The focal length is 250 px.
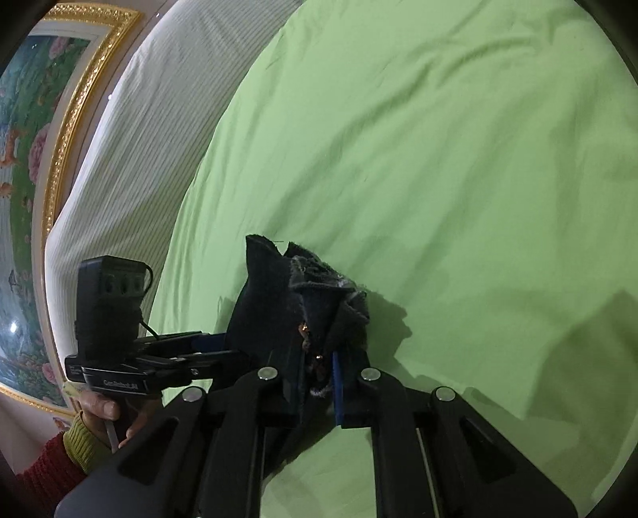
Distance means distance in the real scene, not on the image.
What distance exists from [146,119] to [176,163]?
0.438 feet

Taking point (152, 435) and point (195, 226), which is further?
point (195, 226)

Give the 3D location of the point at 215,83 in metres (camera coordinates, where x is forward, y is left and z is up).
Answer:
(0.386, 0.222, 0.394)

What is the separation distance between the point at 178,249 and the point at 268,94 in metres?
0.333

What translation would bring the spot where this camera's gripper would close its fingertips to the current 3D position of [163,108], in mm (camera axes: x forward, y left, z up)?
(233, 327, 369)

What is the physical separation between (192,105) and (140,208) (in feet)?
0.813

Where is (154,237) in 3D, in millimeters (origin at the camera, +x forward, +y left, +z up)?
(469, 373, 65)

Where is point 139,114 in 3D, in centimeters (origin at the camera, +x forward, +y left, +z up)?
(34.2, 37.8, 32.1)

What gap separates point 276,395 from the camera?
0.074 m

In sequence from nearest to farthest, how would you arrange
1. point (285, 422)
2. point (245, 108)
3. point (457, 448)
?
point (457, 448)
point (285, 422)
point (245, 108)

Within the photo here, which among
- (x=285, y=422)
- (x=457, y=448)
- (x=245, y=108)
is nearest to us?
(x=457, y=448)

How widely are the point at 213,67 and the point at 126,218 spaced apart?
38.3cm

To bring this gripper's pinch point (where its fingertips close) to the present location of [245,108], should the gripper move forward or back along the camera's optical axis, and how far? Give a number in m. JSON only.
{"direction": "forward", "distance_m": 0.221}

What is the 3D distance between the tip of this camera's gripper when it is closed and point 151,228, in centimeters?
51.1

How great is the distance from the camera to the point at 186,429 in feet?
0.162

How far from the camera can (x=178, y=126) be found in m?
0.393

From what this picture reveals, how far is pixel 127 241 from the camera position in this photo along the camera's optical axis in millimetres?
430

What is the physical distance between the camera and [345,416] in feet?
0.221

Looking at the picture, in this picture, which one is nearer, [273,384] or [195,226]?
[273,384]

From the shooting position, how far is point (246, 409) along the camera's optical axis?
0.061m

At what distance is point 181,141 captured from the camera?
1.335 feet

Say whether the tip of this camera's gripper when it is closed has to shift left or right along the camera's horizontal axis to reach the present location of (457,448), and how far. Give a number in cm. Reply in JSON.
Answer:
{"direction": "right", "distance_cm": 3.6}

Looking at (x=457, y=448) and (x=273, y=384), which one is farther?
(x=273, y=384)

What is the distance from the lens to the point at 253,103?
339 millimetres

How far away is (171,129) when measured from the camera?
15.29 inches

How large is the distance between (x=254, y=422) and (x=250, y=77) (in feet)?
1.779
